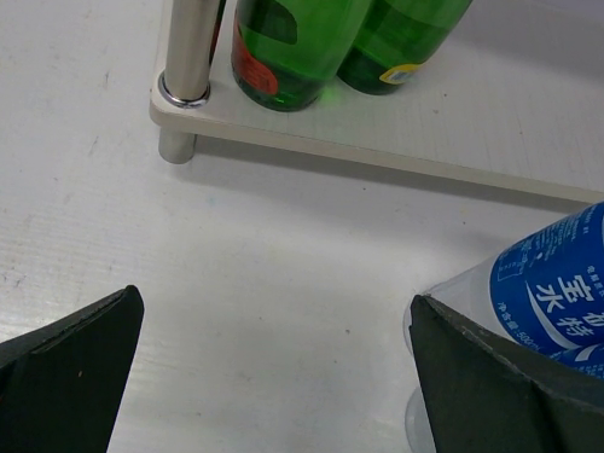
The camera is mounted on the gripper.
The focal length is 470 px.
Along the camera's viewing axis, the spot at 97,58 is 13.7 in out.
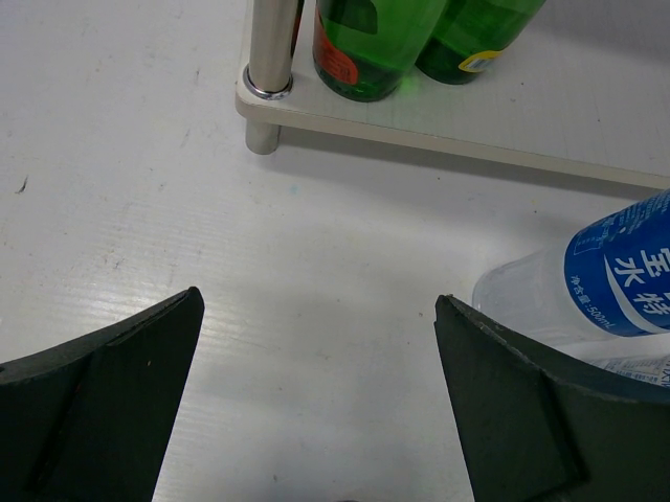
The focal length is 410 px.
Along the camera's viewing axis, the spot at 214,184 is 11.5 in out.
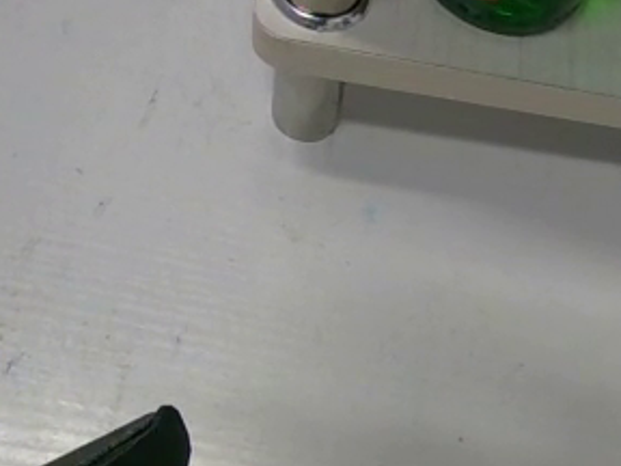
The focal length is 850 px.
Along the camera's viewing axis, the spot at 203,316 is 11.4 in out.
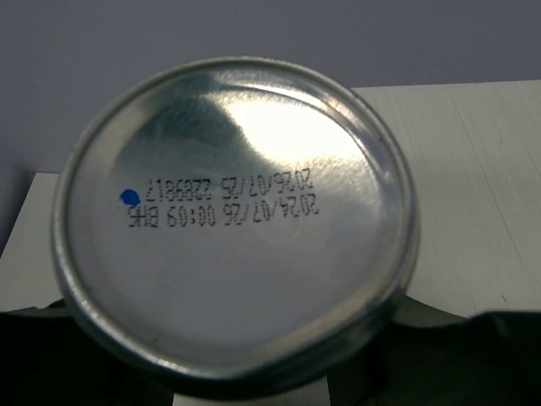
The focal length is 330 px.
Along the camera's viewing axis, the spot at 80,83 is 15.8 in out.
